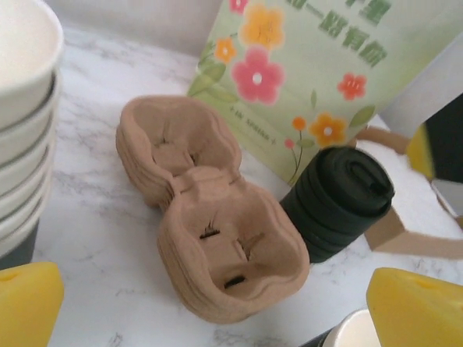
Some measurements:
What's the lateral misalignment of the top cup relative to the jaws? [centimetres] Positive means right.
-8.5
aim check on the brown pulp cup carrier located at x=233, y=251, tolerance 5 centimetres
no
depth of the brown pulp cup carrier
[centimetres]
27.2
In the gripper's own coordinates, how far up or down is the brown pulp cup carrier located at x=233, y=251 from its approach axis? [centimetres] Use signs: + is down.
11.2
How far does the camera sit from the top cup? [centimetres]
12.5
